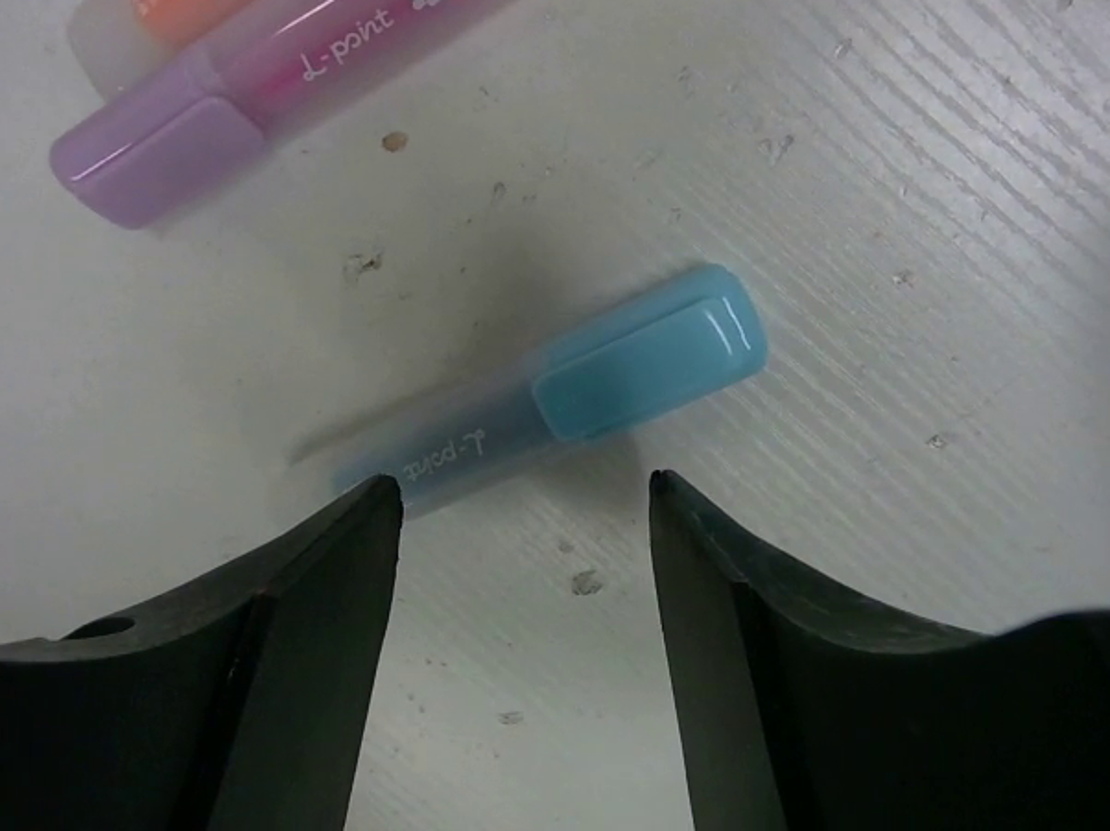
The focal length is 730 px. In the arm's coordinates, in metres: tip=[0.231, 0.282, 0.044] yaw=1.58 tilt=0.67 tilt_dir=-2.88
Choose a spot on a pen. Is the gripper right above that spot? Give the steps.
Pen: at (679, 343)
Spot straight below the gripper: (537, 467)
Error right in the picture ≈ 0.030 m
Error up in the picture ≈ 0.031 m
Picture right, in the arm's axes = (cos(yaw), sin(yaw)) = (cos(1.58), sin(1.58)) = (-0.009, 1.000)
Picture up, in the arm's axes = (-sin(yaw), cos(yaw)) = (-1.000, -0.009)
Move = error right * picture right + error up * picture up = 0.030 * (-0.009, 1.000) + 0.031 * (-1.000, -0.009) = (-0.031, 0.030) m
Goal = tip + move = (0.231, 0.282) + (-0.031, 0.030) = (0.200, 0.312) m
Length of the move = sqrt((-0.031)^2 + 0.030^2) = 0.043 m
Lined up (within 0.02 m)? 0.043 >= 0.02, so no
